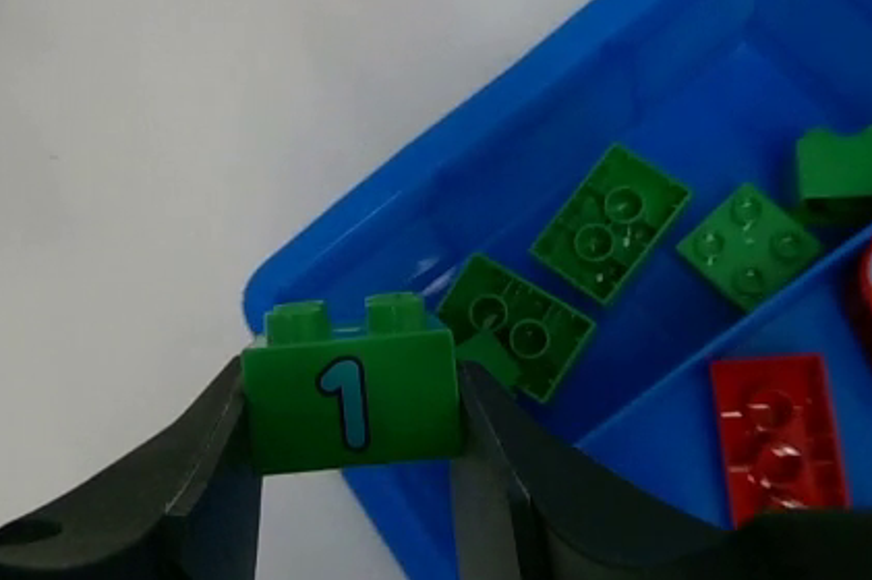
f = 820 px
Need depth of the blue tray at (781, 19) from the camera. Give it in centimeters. Roughly 25.8 cm
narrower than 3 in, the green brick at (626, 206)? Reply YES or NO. YES
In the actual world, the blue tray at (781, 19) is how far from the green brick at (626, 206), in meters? Roughly 0.076 m
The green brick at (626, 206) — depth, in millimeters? Roughly 277 mm
